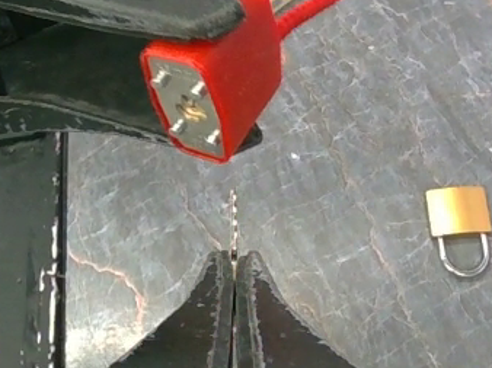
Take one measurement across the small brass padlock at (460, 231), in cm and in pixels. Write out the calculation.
Actual size ≈ 3.6 cm
Endpoints: (432, 236), (491, 227)
Apparent size = √((491 - 432)² + (236 - 227)²) = 60 px
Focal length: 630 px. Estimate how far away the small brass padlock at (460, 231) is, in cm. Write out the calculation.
Depth = focal length × actual size / apparent size = 630 × 3.6 / 60 = 37.8 cm
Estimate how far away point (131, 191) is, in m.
0.435
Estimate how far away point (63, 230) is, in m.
0.430
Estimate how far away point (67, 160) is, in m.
0.452
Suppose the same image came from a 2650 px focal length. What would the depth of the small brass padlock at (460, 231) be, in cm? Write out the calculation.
Depth = focal length × actual size / apparent size = 2650 × 3.6 / 60 = 159.0 cm
